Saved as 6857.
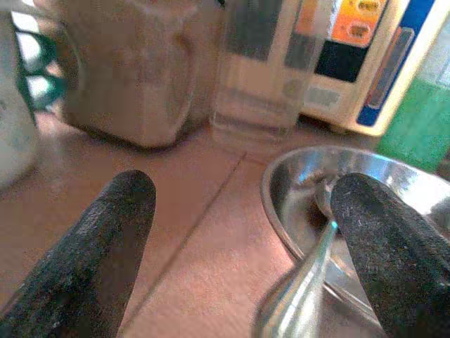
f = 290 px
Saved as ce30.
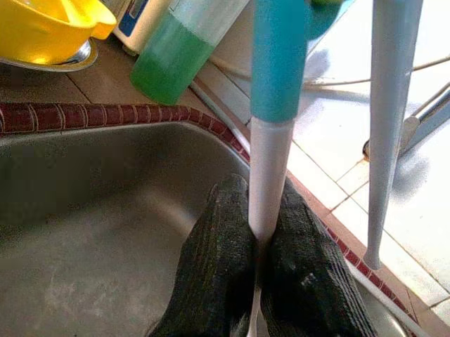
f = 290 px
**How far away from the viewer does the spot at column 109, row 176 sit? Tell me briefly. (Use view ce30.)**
29.1 cm or so.

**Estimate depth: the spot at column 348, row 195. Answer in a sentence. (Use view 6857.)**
Its depth is about 9.3 cm.

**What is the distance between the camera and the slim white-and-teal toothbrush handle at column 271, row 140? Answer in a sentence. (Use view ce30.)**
It's 5.6 cm away.

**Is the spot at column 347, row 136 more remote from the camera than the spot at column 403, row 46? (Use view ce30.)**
Yes

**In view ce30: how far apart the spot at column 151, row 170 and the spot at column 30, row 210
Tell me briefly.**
Estimated: 15.0 cm.

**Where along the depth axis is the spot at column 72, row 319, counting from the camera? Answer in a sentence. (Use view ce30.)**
The spot at column 72, row 319 sits about 25.5 cm away.

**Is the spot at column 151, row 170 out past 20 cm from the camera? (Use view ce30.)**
Yes

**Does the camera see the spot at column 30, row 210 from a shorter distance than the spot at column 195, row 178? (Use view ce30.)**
Yes

